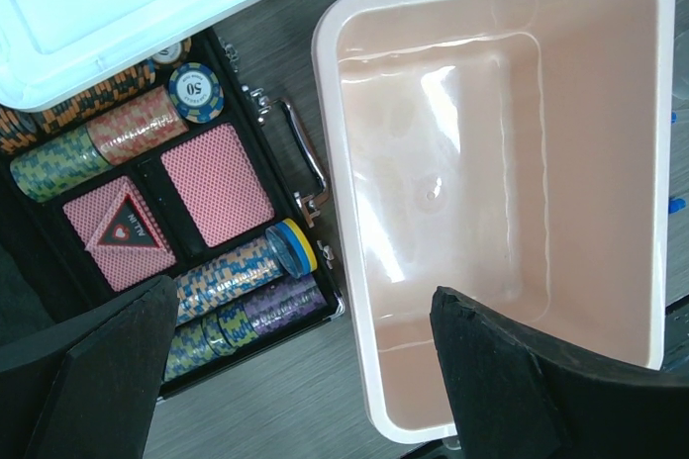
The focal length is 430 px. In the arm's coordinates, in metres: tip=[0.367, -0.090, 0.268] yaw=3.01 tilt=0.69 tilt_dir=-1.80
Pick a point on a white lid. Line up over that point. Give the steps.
White lid: at (45, 45)
Where the gripper would land: (285, 213)
Error right in the image ≈ -0.177 m
Error up in the image ≈ 0.127 m
Image right, in the arm's axes = (cos(yaw), sin(yaw)) = (cos(3.01), sin(3.01)) = (-0.991, 0.131)
Image up, in the arm's axes = (-sin(yaw), cos(yaw)) = (-0.131, -0.991)
Move = error right × image right + error up × image up = -0.177 × (-0.991, 0.131) + 0.127 × (-0.131, -0.991) = (0.159, -0.149) m
New position = tip + move = (0.367, -0.090) + (0.159, -0.149) = (0.526, -0.239) m
Length of the move = √(0.159² + (-0.149)²) = 0.218 m
Lined up before the move (within 0.02 m)? 0.218 ≥ 0.02, so no
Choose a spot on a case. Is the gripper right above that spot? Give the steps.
Case: at (36, 235)
Where the gripper would land: (285, 213)
Error right in the image ≈ -0.203 m
Error up in the image ≈ -0.018 m
Image right, in the arm's axes = (cos(yaw), sin(yaw)) = (cos(3.01), sin(3.01)) = (-0.991, 0.131)
Image up, in the arm's axes = (-sin(yaw), cos(yaw)) = (-0.131, -0.991)
Move = error right × image right + error up × image up = -0.203 × (-0.991, 0.131) + (-0.018) × (-0.131, -0.991) = (0.204, -0.009) m
New position = tip + move = (0.367, -0.090) + (0.204, -0.009) = (0.571, -0.099) m
Length of the move = √(0.204² + (-0.009)²) = 0.204 m
Lined up (within 0.02 m)? 0.204 ≥ 0.02, so no
